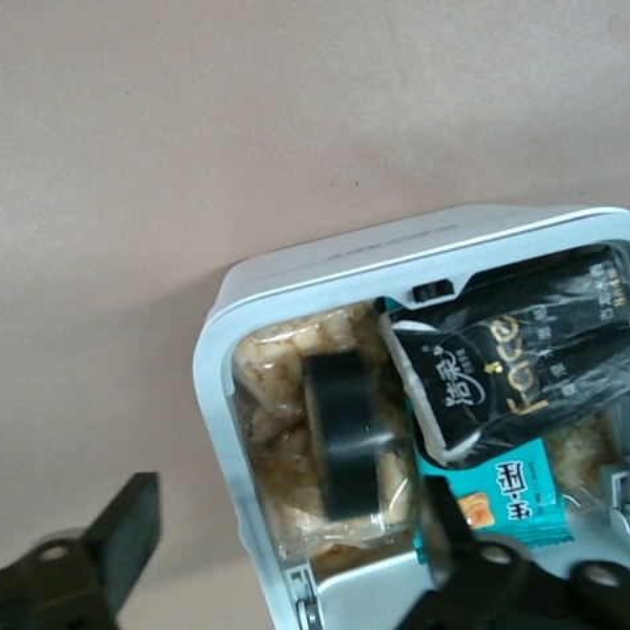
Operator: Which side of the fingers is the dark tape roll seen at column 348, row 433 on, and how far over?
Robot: 1.9 centimeters to the right
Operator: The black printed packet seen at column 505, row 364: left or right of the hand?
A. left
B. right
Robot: B
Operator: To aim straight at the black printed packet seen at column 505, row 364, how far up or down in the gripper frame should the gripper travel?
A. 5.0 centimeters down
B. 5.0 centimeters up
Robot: B
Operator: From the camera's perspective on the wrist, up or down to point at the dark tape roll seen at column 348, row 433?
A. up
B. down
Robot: A
